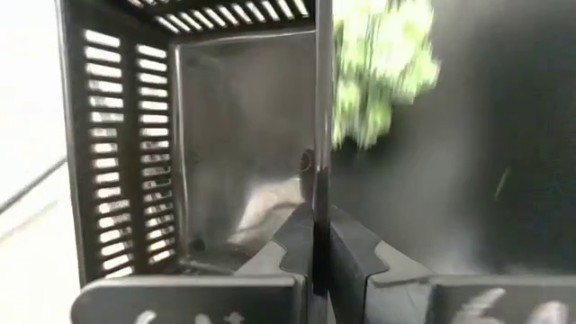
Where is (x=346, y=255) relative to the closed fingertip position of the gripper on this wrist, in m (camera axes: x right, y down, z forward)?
(0.003, 0.003, -0.039)

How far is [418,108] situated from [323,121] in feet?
0.673

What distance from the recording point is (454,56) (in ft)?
0.849

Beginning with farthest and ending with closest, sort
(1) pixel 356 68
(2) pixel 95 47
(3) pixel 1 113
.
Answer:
(3) pixel 1 113 → (1) pixel 356 68 → (2) pixel 95 47

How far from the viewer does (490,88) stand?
255mm

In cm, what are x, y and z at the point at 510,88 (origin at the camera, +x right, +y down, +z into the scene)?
(19.2, -6.7, 25.2)

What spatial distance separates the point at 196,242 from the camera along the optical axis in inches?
8.06

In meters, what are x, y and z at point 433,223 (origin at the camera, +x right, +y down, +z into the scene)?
(0.134, 0.055, 0.271)

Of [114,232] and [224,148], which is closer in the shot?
[114,232]

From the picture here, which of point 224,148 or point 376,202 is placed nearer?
point 224,148

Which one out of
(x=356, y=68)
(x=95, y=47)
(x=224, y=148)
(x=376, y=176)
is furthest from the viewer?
(x=376, y=176)

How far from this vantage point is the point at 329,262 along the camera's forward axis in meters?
0.087

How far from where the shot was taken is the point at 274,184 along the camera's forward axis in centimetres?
18.7

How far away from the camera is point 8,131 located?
403mm

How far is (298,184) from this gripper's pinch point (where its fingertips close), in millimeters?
73

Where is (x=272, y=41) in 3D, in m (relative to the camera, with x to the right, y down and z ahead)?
(-0.011, -0.076, 0.181)

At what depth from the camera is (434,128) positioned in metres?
0.266

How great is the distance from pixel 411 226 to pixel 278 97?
184mm

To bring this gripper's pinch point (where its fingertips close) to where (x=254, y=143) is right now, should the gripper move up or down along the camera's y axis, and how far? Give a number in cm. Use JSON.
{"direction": "up", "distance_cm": 3.3}

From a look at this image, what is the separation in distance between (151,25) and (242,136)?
0.299 feet

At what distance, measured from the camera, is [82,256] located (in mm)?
151

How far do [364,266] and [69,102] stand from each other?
16.3 cm

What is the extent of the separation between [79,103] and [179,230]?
0.100 m

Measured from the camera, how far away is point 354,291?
6.6 centimetres

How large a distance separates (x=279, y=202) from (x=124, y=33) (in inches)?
5.42

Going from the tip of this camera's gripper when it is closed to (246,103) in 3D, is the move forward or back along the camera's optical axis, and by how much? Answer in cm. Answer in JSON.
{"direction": "forward", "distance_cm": 7.9}

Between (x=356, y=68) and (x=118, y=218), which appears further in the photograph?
(x=356, y=68)
